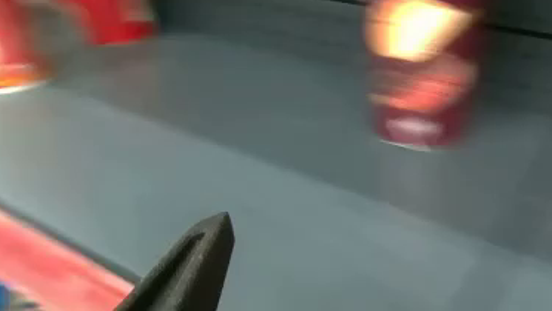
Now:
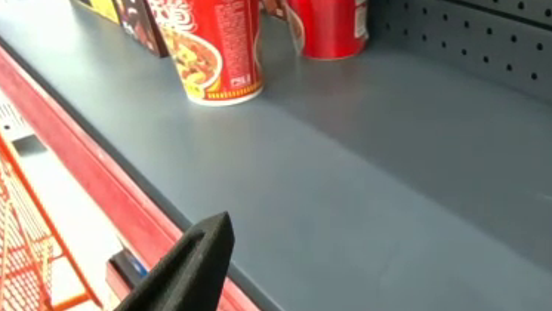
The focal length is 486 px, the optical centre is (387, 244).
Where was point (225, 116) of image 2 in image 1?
[12, 103]
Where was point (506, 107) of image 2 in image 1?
[285, 65]
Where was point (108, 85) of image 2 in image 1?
out of view
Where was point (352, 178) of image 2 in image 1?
[139, 137]
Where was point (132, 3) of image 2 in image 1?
out of view
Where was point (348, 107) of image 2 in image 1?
[139, 82]
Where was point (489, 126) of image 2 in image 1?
[268, 82]
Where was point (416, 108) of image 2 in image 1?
[204, 76]
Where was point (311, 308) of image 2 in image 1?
[95, 237]
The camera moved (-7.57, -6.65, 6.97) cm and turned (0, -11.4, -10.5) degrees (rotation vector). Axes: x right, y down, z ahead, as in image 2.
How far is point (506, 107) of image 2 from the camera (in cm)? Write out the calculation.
Same point in image 1: (285, 65)
Lens distortion: small
Without the rotation = (285, 65) rotated by (0, 11.4, 10.5) degrees = (416, 61)
Parallax in x = 416 − 506 = -90 px
Pixels from centre = 416 − 387 = 29 px
Depth = (focal length × move right − pixels from centre × move ahead) / parallax = (486 × (-7.57) − 29 × 6.97) / (-90) = (-3679.02 − 202.13) / (-90) = -3881.15 / (-90) = 43.1 cm
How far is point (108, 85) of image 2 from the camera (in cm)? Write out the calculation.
Same point in image 1: out of view, so can't triangulate
Depth ≈ 44.8 cm
